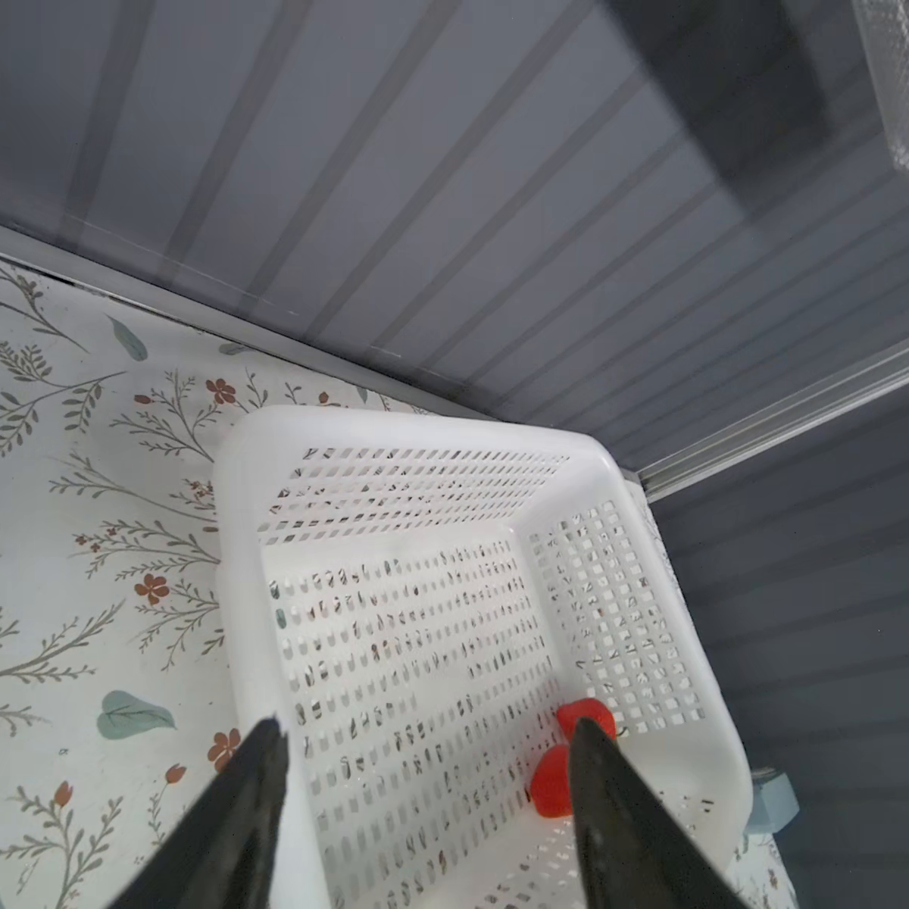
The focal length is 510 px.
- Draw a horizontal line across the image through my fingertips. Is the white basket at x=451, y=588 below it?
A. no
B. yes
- A
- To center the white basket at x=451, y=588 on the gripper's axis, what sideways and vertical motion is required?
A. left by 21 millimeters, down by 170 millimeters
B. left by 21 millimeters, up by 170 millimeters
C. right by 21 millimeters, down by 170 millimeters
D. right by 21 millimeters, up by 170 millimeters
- C
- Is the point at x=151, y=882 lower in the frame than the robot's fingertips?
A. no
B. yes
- B
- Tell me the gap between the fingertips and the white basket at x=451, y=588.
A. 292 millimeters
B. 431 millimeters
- A
